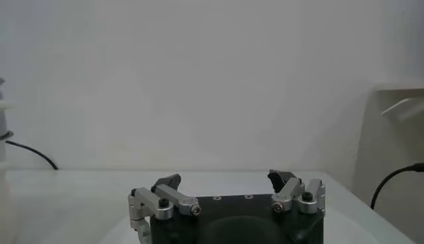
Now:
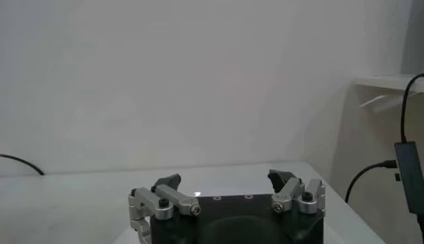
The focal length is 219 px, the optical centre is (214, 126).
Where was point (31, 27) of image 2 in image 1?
[66, 26]
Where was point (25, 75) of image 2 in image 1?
[54, 70]
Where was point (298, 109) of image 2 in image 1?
[316, 115]
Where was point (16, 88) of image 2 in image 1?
[45, 82]
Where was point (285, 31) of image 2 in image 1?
[304, 36]
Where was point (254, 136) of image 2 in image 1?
[269, 141]
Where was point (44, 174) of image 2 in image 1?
[57, 168]
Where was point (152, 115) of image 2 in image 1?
[168, 114]
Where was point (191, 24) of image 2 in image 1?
[213, 27]
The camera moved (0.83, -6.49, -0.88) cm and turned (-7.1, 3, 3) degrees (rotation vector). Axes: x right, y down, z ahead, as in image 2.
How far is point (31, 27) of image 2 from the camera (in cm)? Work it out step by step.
In image 1: (66, 26)
Lens distortion: small
Corrected for the turn = (66, 26) rotated by (7.1, -3, -3) degrees = (31, -5)
Disparity in y = -5 − 27 = -32 px
Pixels from centre = -5 − 126 = -131 px
Depth = (focal length × move down − pixels from centre × move ahead) / disparity = (219 × (-6.49) − (-131) × (-0.88)) / (-32) = (-1421.31 − 115.28) / (-32) = -1536.59 / (-32) = 48.0 cm
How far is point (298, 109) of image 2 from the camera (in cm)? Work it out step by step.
In image 1: (316, 115)
Lens distortion: small
Corrected for the turn = (316, 115) rotated by (7.1, -3, -3) degrees = (302, 83)
Disparity in y = 83 − 109 = -26 px
Pixels from centre = 83 − 126 = -43 px
Depth = (focal length × move down − pixels from centre × move ahead) / disparity = (219 × (-6.49) − (-43) × (-0.88)) / (-26) = (-1421.31 − 37.84) / (-26) = -1459.15 / (-26) = 56.1 cm
